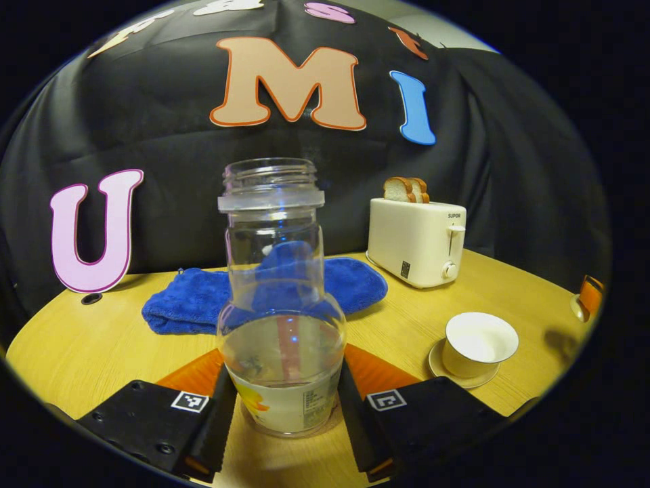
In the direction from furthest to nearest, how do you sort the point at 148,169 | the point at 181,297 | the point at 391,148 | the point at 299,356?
the point at 391,148 → the point at 148,169 → the point at 181,297 → the point at 299,356

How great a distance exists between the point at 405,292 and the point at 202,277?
0.329 metres

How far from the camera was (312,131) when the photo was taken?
41.2 centimetres

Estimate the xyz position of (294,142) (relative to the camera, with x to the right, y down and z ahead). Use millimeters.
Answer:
(-55, -242, 408)

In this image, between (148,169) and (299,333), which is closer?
(299,333)

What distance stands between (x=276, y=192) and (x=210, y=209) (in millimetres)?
377

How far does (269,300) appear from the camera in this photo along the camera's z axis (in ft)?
0.250

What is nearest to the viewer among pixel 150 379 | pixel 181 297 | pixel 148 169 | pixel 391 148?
pixel 150 379

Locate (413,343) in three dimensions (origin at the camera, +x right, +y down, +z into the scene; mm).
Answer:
(104, 124, 206)

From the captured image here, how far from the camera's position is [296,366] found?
2.95 inches

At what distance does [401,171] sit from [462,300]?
0.385m

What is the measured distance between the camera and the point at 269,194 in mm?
68

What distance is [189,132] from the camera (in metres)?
0.304

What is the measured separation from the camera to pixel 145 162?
28.2 centimetres

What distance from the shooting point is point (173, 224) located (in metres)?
0.353

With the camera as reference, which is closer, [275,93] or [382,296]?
[382,296]

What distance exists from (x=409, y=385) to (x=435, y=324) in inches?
8.11

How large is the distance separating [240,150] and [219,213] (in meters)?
0.152

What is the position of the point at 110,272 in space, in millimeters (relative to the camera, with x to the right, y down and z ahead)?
(-393, 61, 252)

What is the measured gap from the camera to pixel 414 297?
0.320 metres

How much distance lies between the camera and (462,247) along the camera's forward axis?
0.338 m

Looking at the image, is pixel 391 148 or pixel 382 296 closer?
pixel 382 296

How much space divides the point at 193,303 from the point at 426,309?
0.317 metres
